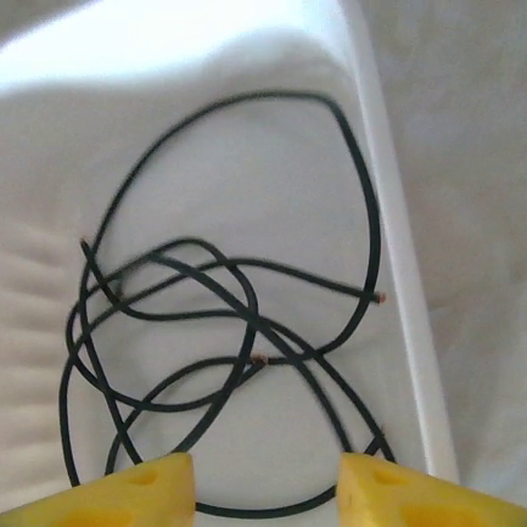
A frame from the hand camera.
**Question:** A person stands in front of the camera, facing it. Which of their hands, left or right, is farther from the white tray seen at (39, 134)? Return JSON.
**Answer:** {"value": "left"}

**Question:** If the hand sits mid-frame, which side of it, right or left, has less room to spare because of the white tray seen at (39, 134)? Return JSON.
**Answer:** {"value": "left"}

